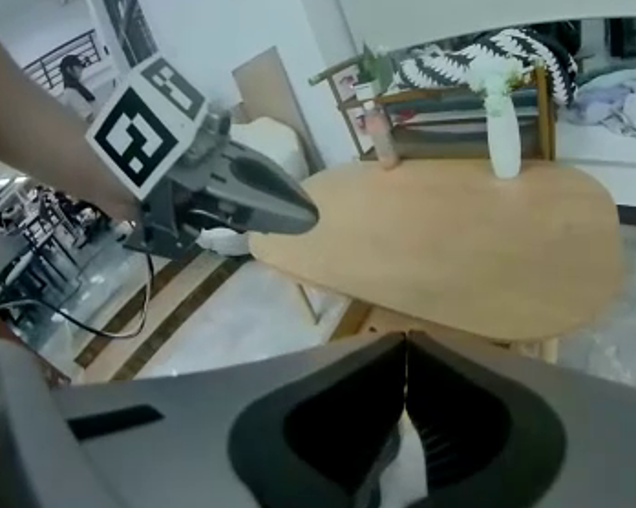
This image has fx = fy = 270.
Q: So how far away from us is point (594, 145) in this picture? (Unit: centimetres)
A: 56.9
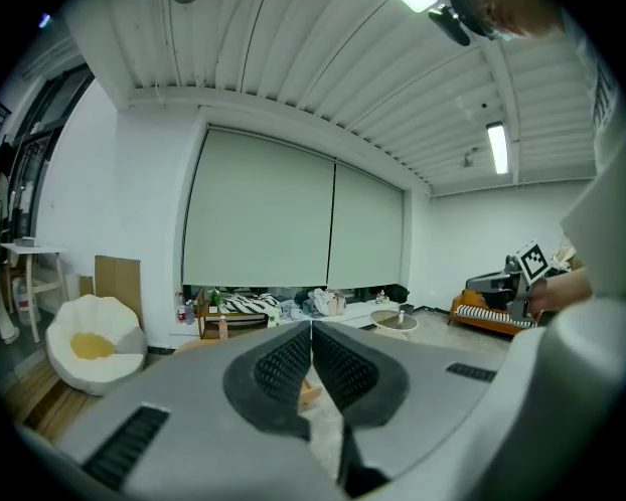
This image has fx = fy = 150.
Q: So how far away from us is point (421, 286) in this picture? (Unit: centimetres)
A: 295.4
